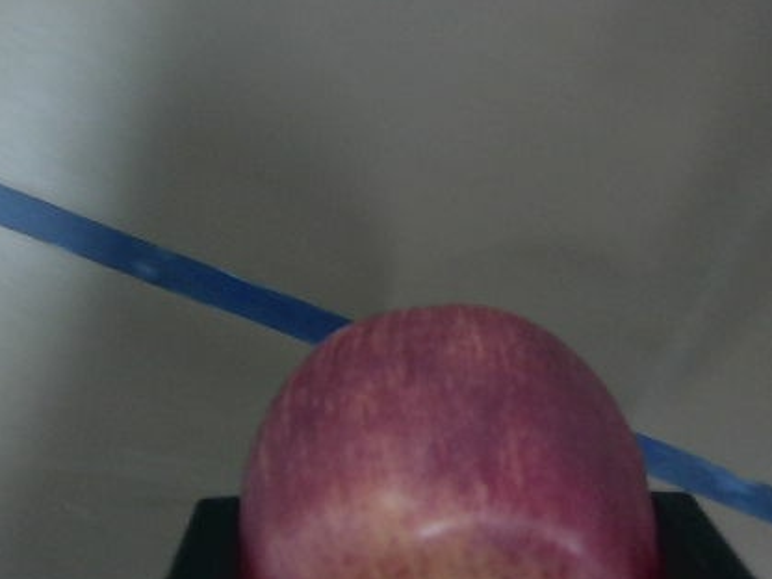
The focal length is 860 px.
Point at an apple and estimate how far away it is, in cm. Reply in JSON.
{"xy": [446, 494], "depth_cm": 12.1}
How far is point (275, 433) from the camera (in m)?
0.140
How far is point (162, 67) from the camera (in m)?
0.208
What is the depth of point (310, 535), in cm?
12.3
